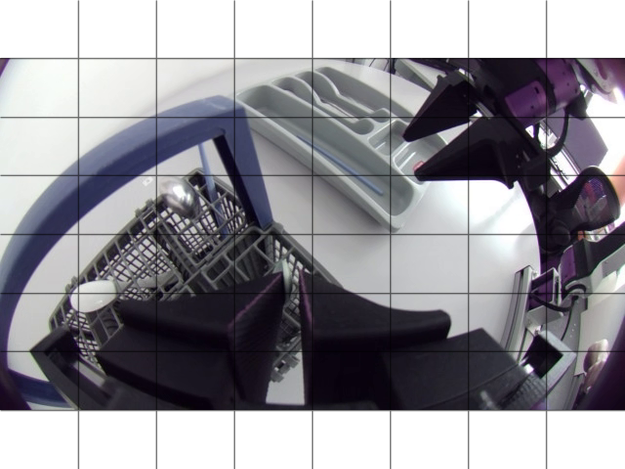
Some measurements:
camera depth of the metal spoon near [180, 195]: 127 mm
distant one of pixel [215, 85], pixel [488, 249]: Pixel [215, 85]
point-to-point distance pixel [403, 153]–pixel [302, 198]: 194 mm
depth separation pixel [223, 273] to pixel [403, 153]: 219 mm
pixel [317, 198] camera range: 306 mm
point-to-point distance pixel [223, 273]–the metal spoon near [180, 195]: 58 mm
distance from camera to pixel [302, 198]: 304 mm
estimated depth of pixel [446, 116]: 169 mm
